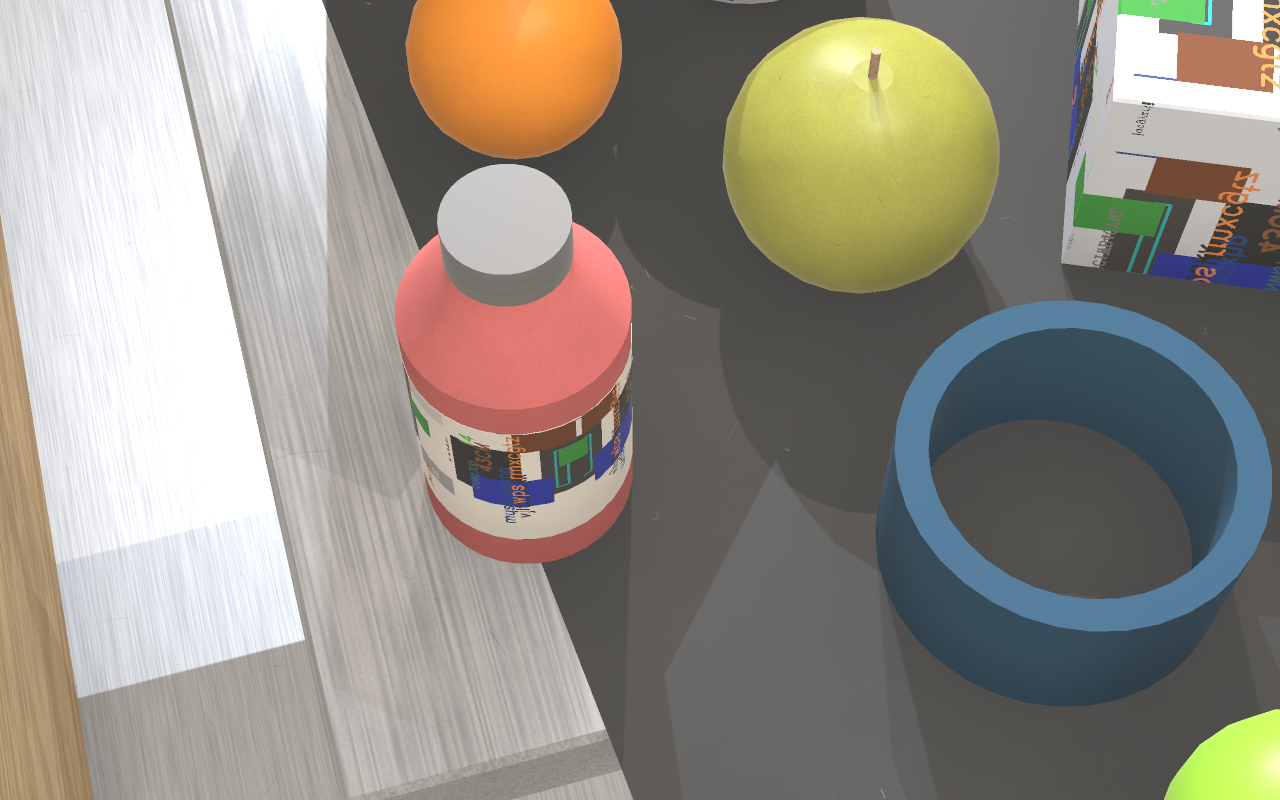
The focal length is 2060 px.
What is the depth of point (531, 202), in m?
0.461
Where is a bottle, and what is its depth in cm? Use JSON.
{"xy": [519, 369], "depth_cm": 47.2}
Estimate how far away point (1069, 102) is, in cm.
62.5
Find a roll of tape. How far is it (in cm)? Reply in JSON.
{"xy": [1119, 401], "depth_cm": 55.1}
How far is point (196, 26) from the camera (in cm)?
64.0
